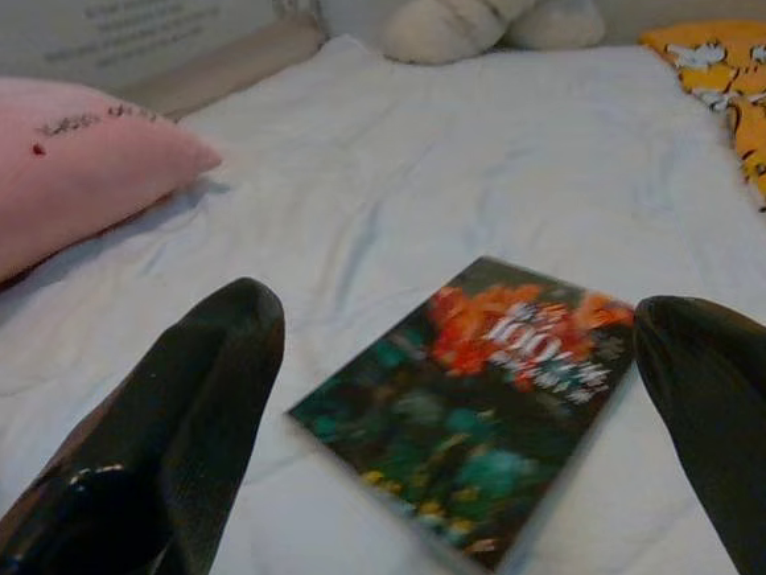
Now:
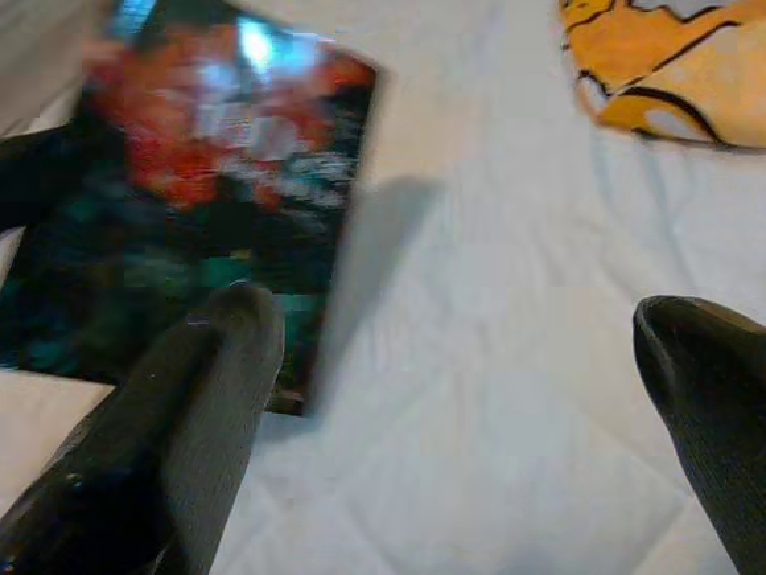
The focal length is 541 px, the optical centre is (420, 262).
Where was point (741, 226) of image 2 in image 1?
out of view
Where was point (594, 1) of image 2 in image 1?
out of view
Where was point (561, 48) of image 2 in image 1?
[759, 210]
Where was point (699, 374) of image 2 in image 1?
on the gripper
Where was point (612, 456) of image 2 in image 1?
out of view
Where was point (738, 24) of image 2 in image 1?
out of view
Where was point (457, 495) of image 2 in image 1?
out of view
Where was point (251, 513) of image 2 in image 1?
out of view
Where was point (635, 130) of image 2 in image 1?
out of view
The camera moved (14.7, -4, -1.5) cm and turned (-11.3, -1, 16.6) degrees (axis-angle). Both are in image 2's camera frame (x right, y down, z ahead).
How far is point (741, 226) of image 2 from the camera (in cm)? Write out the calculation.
Same point in image 1: out of view, so can't triangulate
Estimated depth ≈ 27.7 cm
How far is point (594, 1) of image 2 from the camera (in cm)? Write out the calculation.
Same point in image 1: out of view, so can't triangulate
Estimated depth ≈ 47.6 cm
